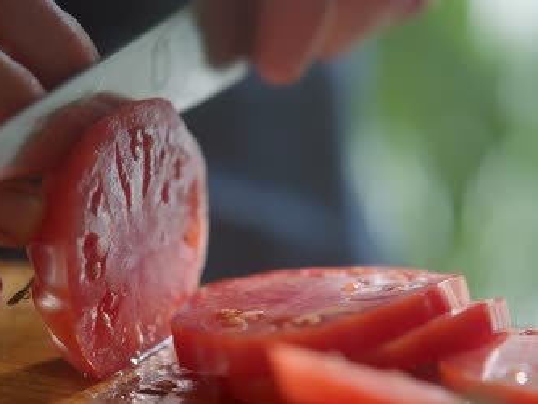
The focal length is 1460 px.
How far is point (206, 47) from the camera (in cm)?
41.9
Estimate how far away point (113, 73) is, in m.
0.373
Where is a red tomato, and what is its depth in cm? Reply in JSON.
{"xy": [305, 316], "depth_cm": 35.7}
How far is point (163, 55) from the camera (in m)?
0.396
